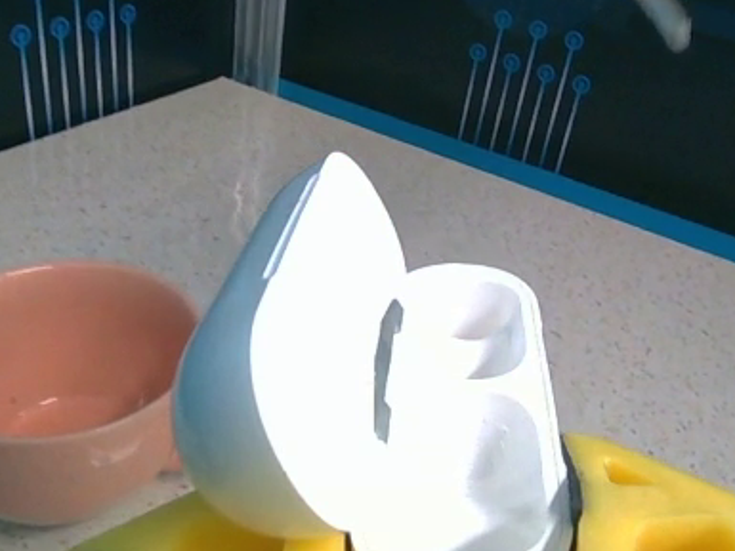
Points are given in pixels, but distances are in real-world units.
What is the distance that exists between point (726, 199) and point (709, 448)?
0.323 meters

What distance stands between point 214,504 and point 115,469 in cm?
26.7

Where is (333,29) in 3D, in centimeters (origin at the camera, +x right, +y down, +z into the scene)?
(-3.7, -26.9, 79.9)

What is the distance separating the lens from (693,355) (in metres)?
0.499

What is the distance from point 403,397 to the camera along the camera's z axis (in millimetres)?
80

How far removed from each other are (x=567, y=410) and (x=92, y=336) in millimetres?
265

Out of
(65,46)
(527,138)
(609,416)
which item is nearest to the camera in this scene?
(609,416)

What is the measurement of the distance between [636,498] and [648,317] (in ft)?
1.632

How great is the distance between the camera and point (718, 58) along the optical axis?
613 mm

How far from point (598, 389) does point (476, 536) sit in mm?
417

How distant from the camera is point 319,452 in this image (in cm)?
6.5

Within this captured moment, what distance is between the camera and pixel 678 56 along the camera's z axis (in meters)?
0.630

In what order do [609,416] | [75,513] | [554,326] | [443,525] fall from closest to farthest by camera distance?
[443,525] < [75,513] < [609,416] < [554,326]

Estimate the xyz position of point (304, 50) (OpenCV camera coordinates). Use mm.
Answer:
(-70, -254, 831)

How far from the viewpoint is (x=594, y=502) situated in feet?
0.227

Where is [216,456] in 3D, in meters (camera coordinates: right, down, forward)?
(-0.012, 0.014, 0.062)

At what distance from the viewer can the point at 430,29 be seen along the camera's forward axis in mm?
742

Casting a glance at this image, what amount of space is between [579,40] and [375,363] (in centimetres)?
66.3

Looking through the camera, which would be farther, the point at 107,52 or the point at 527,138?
the point at 527,138

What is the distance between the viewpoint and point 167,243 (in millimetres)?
541

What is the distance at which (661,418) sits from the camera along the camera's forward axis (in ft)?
1.459

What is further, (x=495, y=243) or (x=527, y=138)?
(x=527, y=138)

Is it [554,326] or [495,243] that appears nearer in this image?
[554,326]
